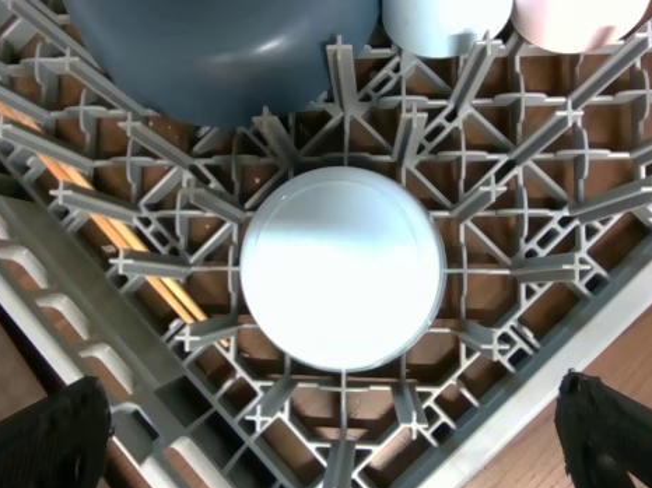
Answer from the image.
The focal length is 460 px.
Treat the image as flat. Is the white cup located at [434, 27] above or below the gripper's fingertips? above
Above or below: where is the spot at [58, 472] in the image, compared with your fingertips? below
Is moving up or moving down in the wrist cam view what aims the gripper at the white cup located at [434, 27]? up
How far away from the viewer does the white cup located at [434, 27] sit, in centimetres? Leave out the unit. 24.8
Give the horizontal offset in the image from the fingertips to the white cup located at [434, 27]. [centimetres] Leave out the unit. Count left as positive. -6.0
